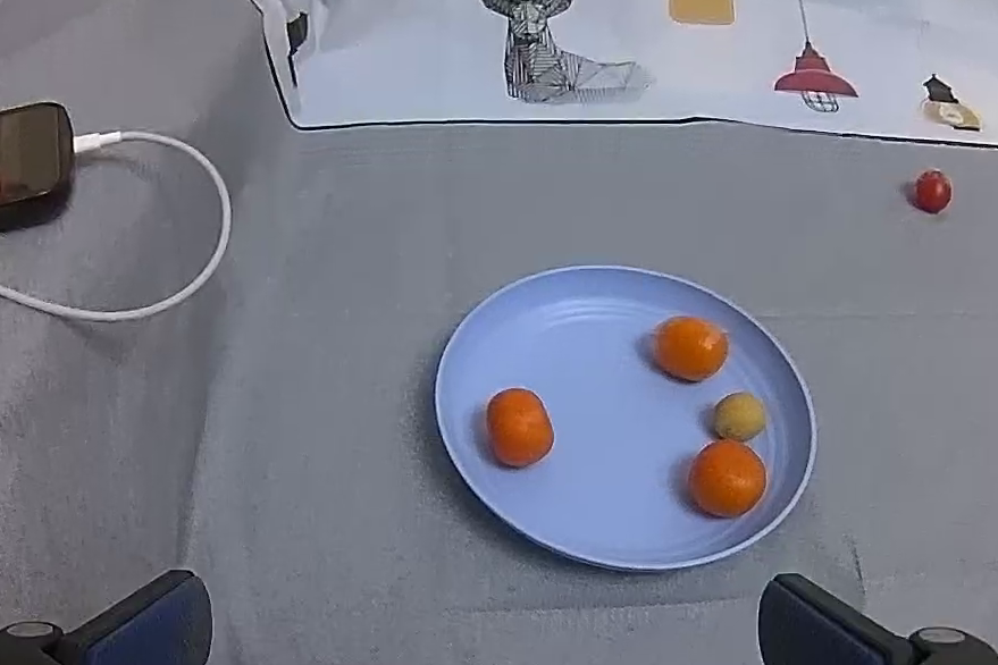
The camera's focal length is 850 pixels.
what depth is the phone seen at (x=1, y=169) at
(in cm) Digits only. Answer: 30.3
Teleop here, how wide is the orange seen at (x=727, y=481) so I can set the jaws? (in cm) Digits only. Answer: 3.7
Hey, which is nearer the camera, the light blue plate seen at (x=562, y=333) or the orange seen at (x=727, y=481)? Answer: orange
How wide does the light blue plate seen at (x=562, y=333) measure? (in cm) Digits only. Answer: 19.6
